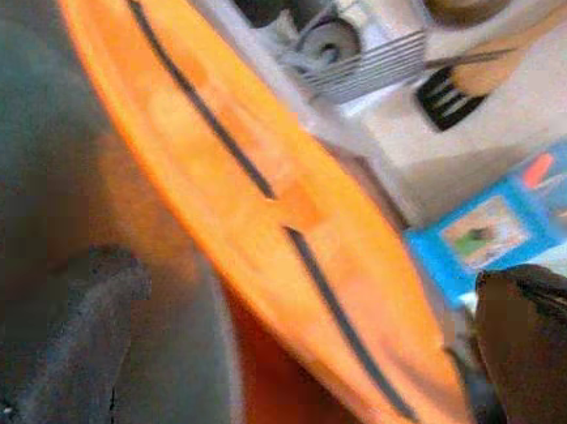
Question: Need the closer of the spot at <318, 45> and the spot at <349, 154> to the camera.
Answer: The spot at <318, 45>.

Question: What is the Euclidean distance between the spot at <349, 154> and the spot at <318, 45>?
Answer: 0.14 meters.

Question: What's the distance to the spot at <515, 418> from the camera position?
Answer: 0.09 meters.

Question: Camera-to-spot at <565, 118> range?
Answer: 0.72 meters.

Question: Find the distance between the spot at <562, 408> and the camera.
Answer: 0.08 meters.

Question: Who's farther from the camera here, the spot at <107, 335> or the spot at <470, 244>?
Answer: The spot at <470, 244>.

